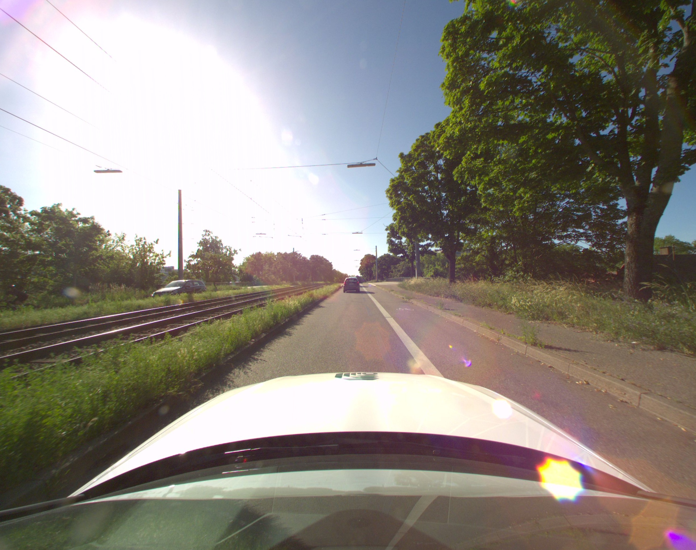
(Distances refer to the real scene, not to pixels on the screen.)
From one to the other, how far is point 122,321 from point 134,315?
1046 millimetres

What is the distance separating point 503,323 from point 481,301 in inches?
148

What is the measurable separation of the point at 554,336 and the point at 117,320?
13904 mm

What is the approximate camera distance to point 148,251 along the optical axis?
3032 centimetres

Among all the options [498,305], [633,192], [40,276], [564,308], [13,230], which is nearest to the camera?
[633,192]

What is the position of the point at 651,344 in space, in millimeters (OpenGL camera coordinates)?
(5309, -1253, -4623)

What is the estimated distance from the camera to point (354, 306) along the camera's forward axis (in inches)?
531

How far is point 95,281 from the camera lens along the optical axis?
24305mm

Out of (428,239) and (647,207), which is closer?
(647,207)

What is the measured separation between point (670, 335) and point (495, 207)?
6260 millimetres

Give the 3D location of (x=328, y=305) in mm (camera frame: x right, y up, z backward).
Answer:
(-1310, -1689, -13834)

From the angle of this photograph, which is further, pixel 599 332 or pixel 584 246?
pixel 584 246

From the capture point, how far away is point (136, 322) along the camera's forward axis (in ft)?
29.5

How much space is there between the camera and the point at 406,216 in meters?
16.6

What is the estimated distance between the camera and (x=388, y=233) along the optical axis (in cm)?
2914

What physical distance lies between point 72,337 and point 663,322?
43.5 ft

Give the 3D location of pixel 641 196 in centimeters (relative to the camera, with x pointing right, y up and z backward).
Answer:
(659, 174, -596)

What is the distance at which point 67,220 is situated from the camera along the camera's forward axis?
622 inches

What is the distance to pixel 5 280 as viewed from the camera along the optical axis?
1960cm

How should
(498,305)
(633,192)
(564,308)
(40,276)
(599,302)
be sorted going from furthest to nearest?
(40,276), (498,305), (564,308), (599,302), (633,192)

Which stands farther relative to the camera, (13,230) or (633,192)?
(13,230)

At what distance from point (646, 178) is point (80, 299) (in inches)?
1100

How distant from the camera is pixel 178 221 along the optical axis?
27.4 meters
